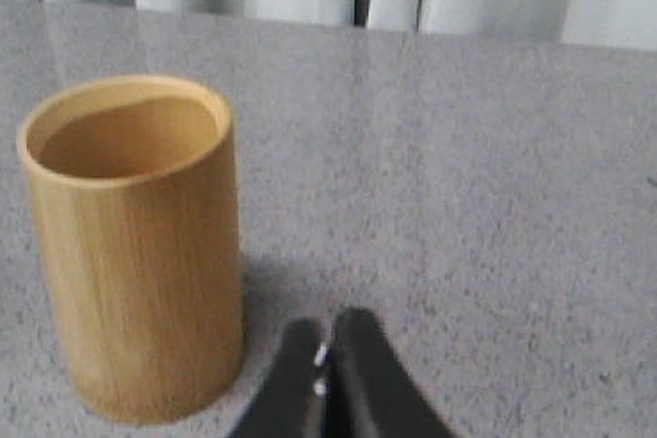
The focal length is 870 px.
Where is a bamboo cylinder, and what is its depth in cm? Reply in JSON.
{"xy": [136, 246], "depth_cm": 31.6}
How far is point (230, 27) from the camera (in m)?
0.712
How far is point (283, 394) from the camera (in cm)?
9.0
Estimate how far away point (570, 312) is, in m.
0.438
